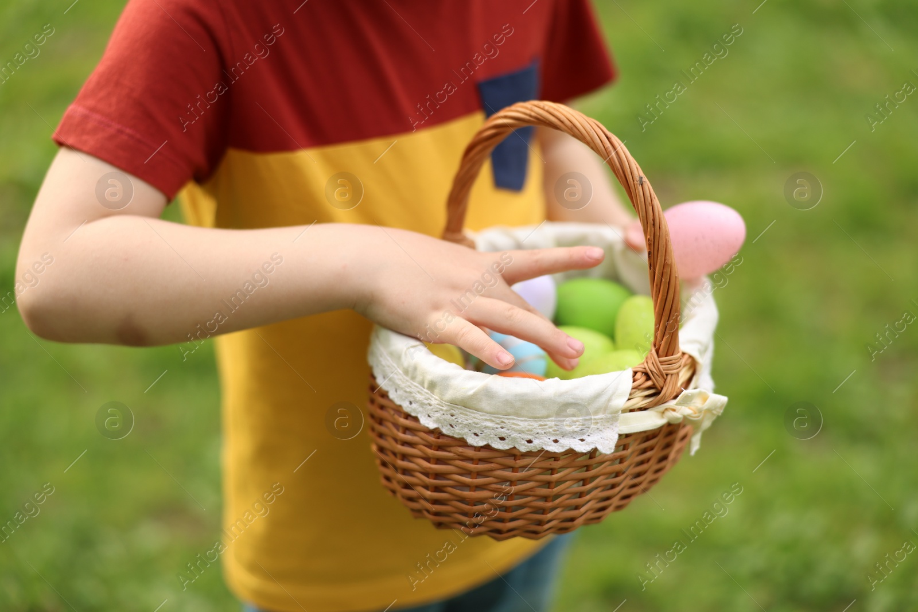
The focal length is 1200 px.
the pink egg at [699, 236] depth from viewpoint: 0.693 m
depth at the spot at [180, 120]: 0.640 m
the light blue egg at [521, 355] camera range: 0.691 m
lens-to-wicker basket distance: 0.617 m
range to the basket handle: 0.609 m
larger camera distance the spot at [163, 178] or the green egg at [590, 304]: the green egg at [590, 304]
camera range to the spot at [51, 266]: 0.603 m
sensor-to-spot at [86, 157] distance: 0.625 m
